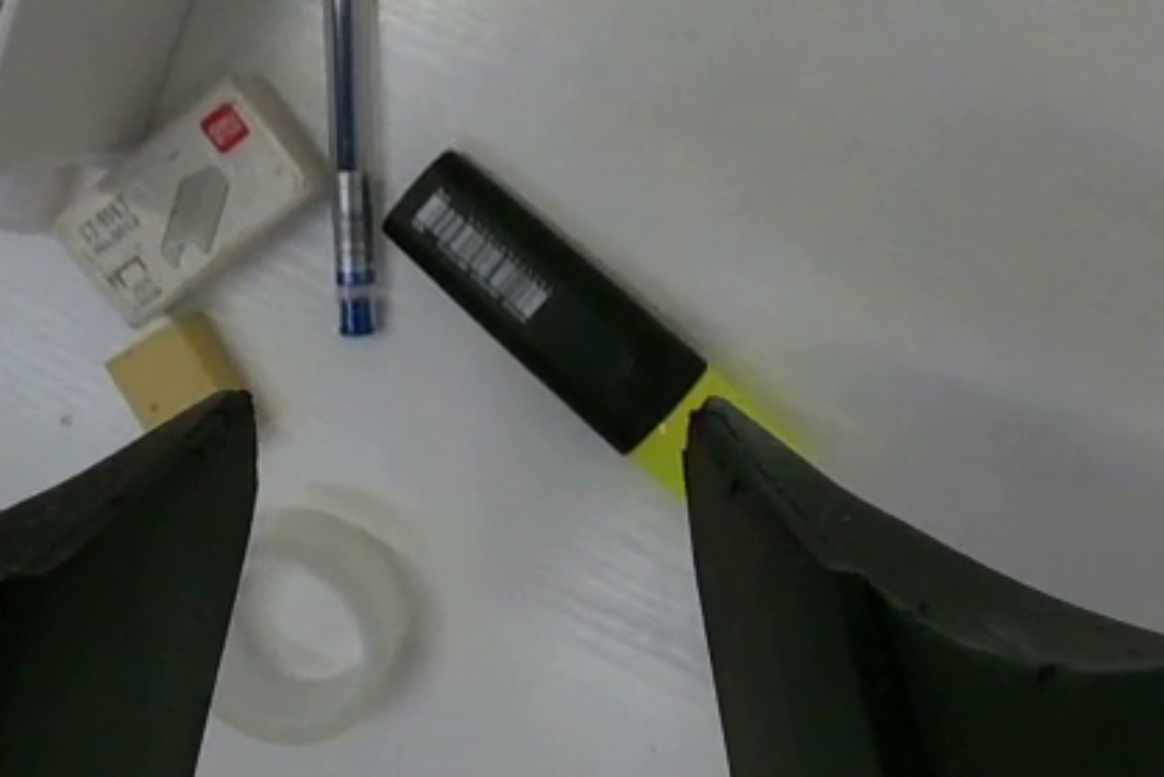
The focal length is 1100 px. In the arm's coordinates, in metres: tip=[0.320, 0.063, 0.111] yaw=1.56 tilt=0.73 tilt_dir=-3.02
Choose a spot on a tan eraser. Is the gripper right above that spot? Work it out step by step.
Tan eraser: pixel (179, 363)
Spot straight below the gripper: (532, 309)
Gap right in the picture ≈ -0.080 m
Gap up in the picture ≈ -0.015 m
Picture right, in the arm's axes = (cos(yaw), sin(yaw)) = (cos(1.56), sin(1.56)) = (0.011, 1.000)
Picture up, in the arm's axes = (-sin(yaw), cos(yaw)) = (-1.000, 0.011)
Move = gap right · picture right + gap up · picture up = -0.080 · (0.011, 1.000) + (-0.015) · (-1.000, 0.011) = (0.014, -0.080) m
Goal = tip + move = (0.320, 0.063) + (0.014, -0.080) = (0.334, -0.017) m
Distance to move = √(0.014² + (-0.080)²) = 0.081 m
Lined up (within 0.02 m)? 0.081 ≥ 0.02, so no
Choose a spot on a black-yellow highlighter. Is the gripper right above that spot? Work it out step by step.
Black-yellow highlighter: pixel (591, 343)
Spot straight below the gripper: (532, 309)
Gap right in the picture ≈ 0.013 m
Gap up in the picture ≈ -0.007 m
Picture right, in the arm's axes = (cos(yaw), sin(yaw)) = (cos(1.56), sin(1.56)) = (0.011, 1.000)
Picture up, in the arm's axes = (-sin(yaw), cos(yaw)) = (-1.000, 0.011)
Move = gap right · picture right + gap up · picture up = 0.013 · (0.011, 1.000) + (-0.007) · (-1.000, 0.011) = (0.007, 0.013) m
Goal = tip + move = (0.320, 0.063) + (0.007, 0.013) = (0.327, 0.076) m
Distance to move = √(0.007² + 0.013²) = 0.015 m
Lined up (within 0.02 m)? 0.015 < 0.02, so yes
